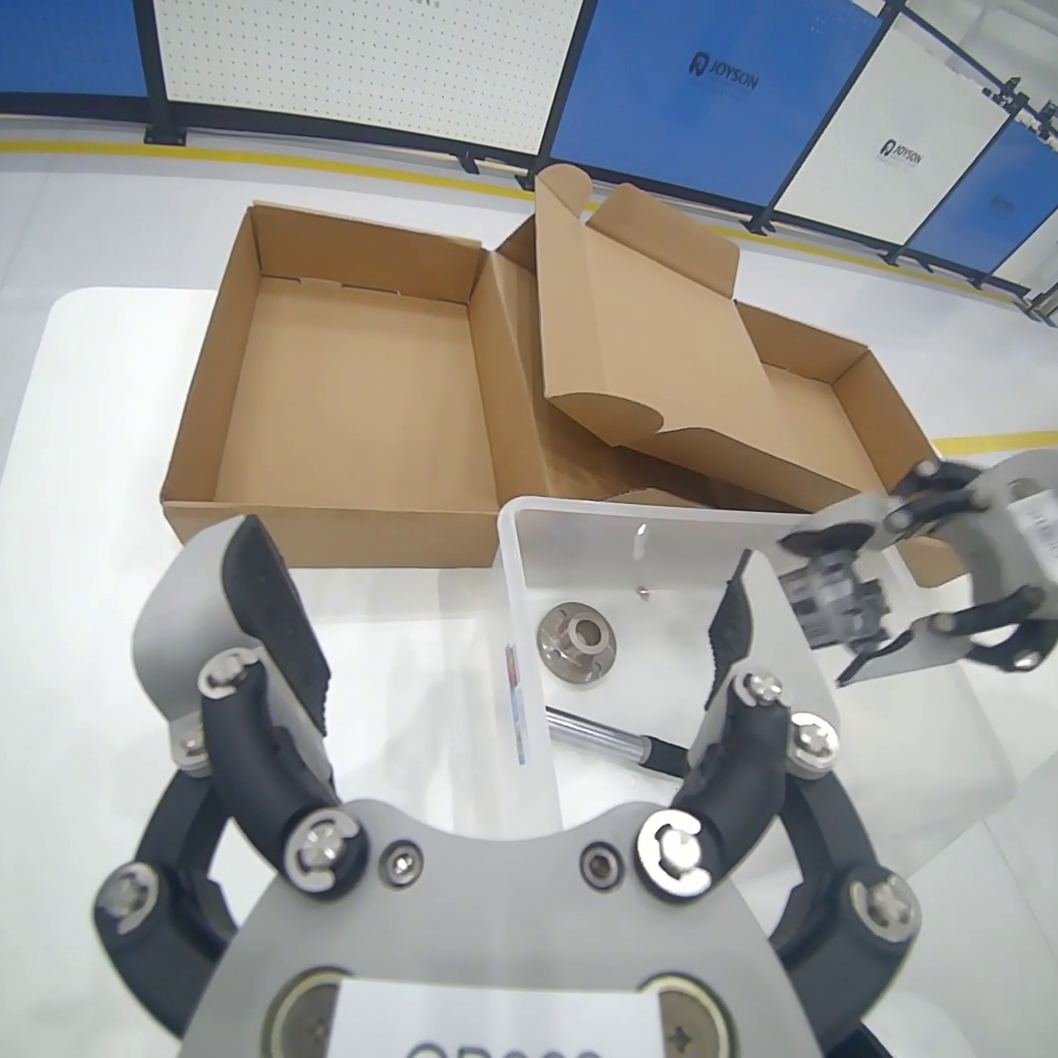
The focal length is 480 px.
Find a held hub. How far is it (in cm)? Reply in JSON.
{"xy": [834, 597], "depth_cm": 23.2}
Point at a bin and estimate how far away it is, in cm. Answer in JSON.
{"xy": [528, 520], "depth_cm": 27.6}
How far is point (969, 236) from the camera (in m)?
2.785
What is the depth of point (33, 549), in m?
0.286
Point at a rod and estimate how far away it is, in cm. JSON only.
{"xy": [608, 741], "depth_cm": 29.7}
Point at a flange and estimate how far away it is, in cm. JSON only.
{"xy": [576, 641], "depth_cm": 32.2}
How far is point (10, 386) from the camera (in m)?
1.019
